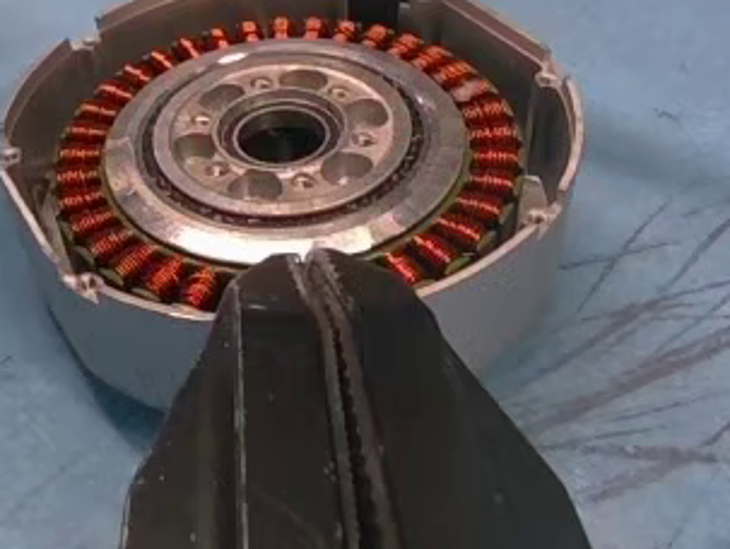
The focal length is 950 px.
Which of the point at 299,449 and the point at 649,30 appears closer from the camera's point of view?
the point at 299,449

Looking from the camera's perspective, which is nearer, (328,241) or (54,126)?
(328,241)

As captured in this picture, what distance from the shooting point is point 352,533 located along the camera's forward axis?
66 millimetres

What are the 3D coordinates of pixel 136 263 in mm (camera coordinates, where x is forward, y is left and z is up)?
(141, 35, 1)

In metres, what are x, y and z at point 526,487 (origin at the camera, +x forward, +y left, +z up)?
(0.072, -0.011, -0.015)

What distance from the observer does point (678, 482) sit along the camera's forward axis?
151mm

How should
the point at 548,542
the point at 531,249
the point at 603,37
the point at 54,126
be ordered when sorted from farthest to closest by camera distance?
the point at 603,37, the point at 54,126, the point at 531,249, the point at 548,542

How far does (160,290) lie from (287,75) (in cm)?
5.4

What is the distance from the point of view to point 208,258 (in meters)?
0.142

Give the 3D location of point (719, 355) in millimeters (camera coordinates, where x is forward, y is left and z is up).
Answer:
(167, -56, -12)

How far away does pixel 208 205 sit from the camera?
0.484 feet

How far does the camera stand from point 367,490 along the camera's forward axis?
0.068 m

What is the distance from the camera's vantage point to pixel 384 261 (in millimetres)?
142

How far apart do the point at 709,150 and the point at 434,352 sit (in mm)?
139

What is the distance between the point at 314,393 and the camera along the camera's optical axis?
76 mm

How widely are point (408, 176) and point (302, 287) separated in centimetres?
6.5

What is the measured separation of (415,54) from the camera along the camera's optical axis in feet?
0.599

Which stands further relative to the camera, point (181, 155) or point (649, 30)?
point (649, 30)

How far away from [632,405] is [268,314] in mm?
92

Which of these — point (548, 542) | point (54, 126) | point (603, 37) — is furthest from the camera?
point (603, 37)

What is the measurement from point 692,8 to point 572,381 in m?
0.118

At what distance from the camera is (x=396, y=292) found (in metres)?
0.089
